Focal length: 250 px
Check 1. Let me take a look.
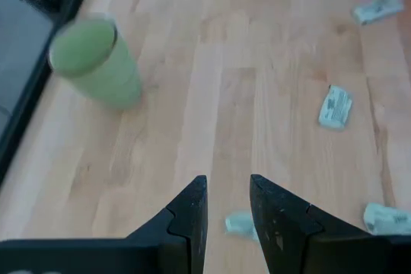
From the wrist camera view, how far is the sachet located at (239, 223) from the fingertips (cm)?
roughly 17.9 centimetres
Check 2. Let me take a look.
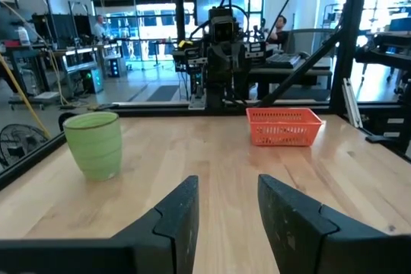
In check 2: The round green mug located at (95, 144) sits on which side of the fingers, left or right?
left
